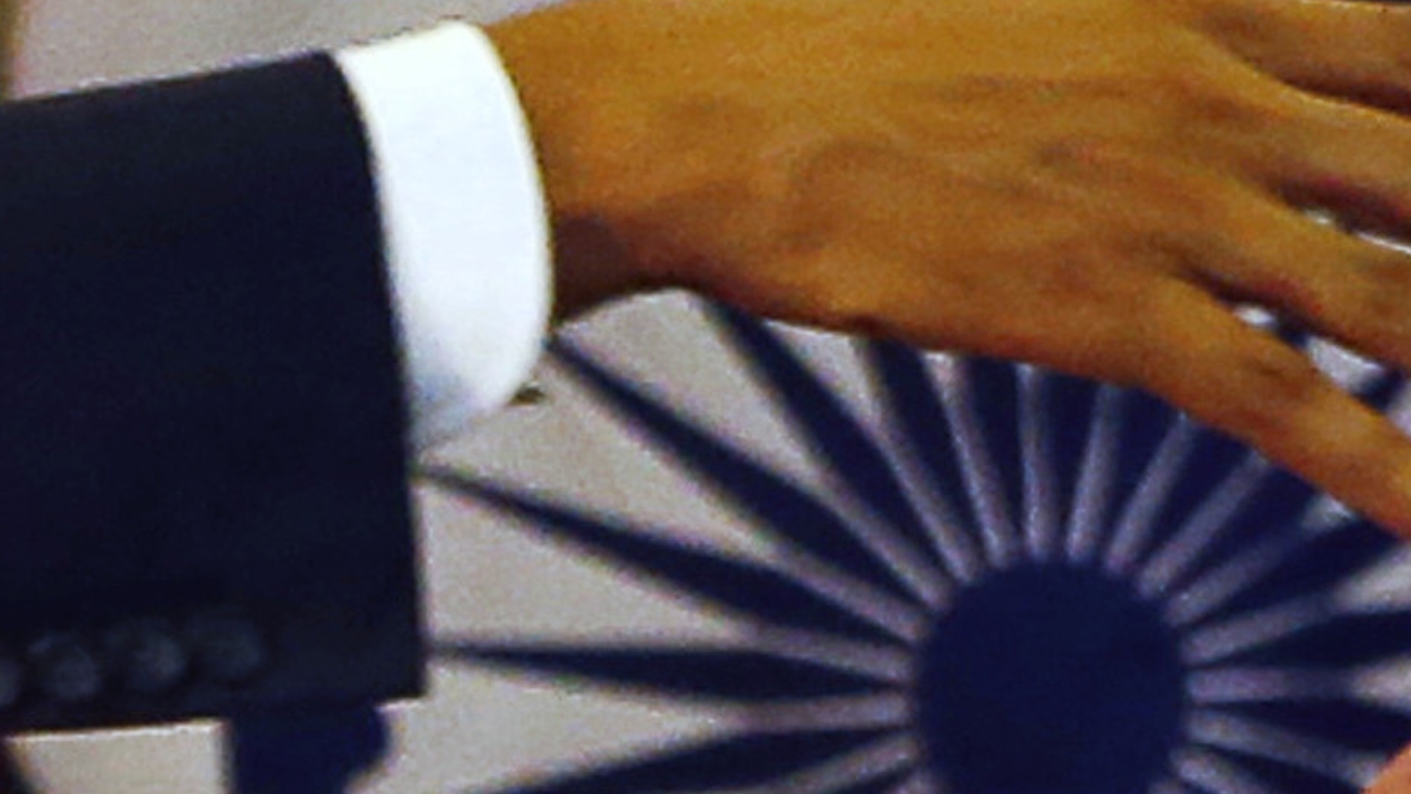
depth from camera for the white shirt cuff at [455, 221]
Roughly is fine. It's about 112 cm away.
